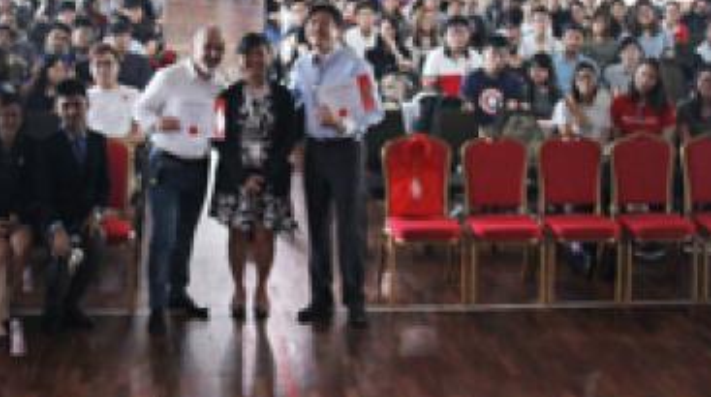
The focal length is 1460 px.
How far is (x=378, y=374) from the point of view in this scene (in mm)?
7299

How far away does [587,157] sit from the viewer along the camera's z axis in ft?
28.4

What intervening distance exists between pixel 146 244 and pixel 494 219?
2.63 meters

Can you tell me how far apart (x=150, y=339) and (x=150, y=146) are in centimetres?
178

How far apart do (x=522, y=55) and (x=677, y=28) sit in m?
2.84

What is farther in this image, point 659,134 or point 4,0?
point 4,0

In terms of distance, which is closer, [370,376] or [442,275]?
[370,376]

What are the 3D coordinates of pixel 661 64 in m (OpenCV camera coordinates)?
(2.55, -1.12, 12.44)

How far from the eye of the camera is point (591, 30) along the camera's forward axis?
45.1 ft

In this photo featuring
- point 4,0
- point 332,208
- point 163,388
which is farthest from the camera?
point 4,0

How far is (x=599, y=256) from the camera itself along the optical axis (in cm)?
918

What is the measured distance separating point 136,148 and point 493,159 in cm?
222

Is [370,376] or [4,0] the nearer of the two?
[370,376]

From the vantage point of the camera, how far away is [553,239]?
8.35 m

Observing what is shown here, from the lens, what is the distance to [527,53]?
12.4 m

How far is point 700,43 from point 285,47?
4.08m

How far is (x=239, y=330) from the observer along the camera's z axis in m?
7.91

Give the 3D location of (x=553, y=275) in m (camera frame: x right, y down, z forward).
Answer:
(1.15, 0.45, 8.70)

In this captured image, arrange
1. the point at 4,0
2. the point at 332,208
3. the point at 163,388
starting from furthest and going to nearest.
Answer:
the point at 4,0 > the point at 332,208 > the point at 163,388

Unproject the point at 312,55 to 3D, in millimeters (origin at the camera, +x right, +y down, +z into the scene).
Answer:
(-232, -782, 7975)

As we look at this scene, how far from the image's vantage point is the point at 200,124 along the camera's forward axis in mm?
7831

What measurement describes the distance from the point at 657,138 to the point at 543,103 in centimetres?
183

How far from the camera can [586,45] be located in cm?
1315
